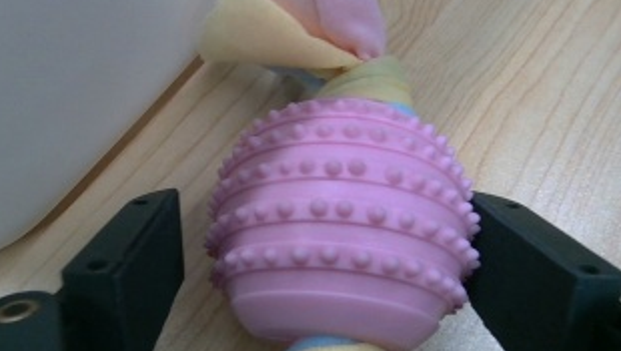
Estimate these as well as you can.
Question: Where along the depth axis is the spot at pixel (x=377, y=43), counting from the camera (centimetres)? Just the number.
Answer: 9.6

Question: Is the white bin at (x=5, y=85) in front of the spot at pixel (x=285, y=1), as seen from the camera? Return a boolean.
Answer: True

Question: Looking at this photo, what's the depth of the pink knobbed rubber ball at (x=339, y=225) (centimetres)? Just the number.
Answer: 6.7

